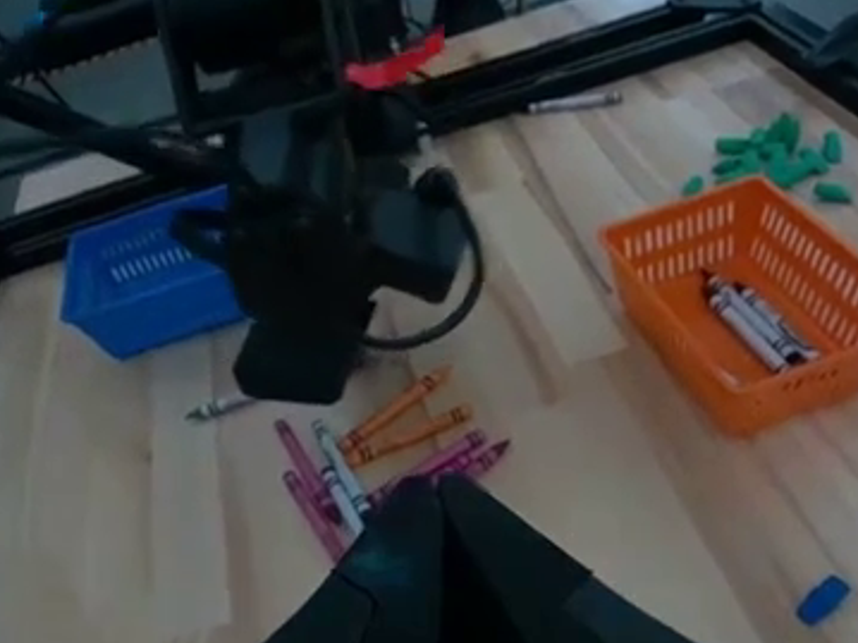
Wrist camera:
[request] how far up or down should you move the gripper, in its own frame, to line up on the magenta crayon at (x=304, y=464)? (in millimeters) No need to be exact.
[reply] 168 millimeters down.
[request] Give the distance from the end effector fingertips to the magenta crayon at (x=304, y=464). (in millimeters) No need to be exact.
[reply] About 379 millimeters.
